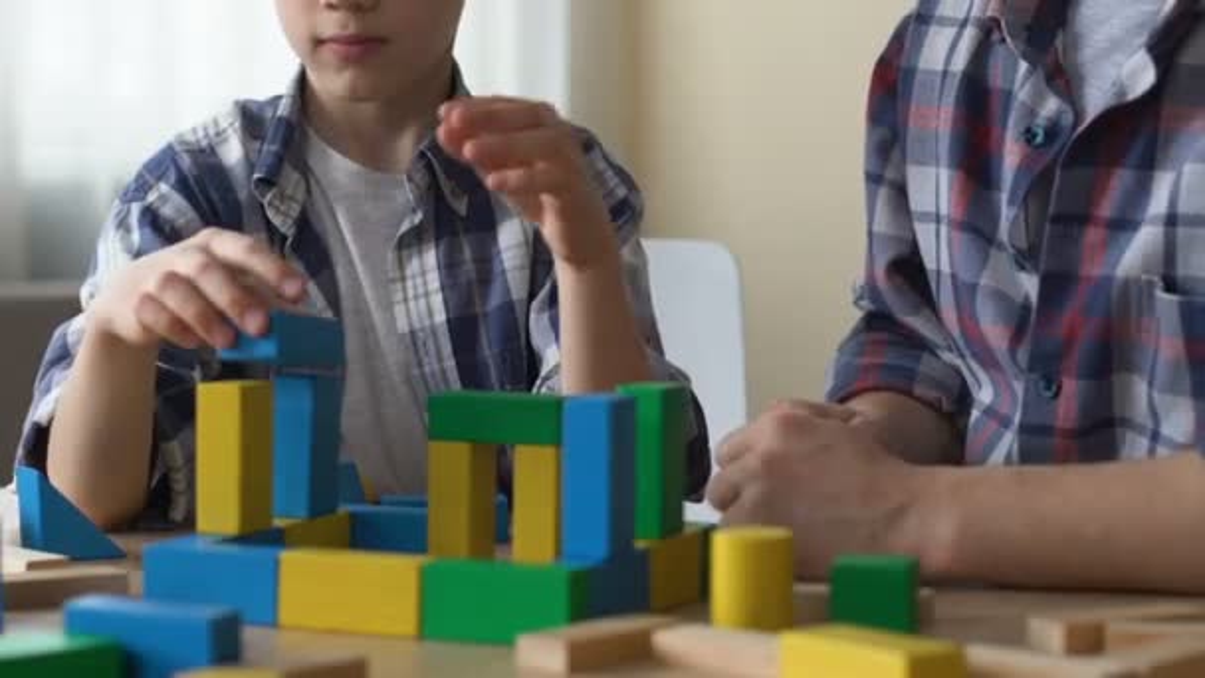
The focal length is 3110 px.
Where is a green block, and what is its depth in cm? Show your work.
Location: (498, 599)
Endpoints: (423, 605), (587, 593)
Apparent size = √((587 − 423)² + (605 − 593)²) = 164 px
Real size ≈ 8.3 cm
Distance from the camera = focal length × real size ÷ apparent size = 3110 × 8.3 ÷ 164 = 157.4 cm
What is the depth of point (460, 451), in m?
1.73
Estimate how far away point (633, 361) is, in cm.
224.6
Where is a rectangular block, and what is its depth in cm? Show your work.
Location: (597, 478)
Endpoints: (593, 562), (603, 395)
Apparent size = √((603 − 593)² + (562 − 395)²) = 167 px
Real size ≈ 8.7 cm
Distance from the camera = focal length × real size ÷ apparent size = 3110 × 8.7 ÷ 167 = 162.0 cm
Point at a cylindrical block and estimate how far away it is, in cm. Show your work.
Location: (752, 577)
Endpoints: (750, 528), (756, 629)
Apparent size = √((756 − 750)² + (629 − 528)²) = 101 px
Real size ≈ 5.1 cm
Distance from the camera = focal length × real size ÷ apparent size = 3110 × 5.1 ÷ 101 = 157.0 cm
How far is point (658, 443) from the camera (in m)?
1.71
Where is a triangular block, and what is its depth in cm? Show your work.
Location: (58, 522)
Endpoints: (16, 486), (106, 560)
Apparent size = √((106 − 16)² + (560 − 486)²) = 117 px
Real size ≈ 7.0 cm
Distance from the camera = focal length × real size ÷ apparent size = 3110 × 7.0 ÷ 117 = 186.1 cm
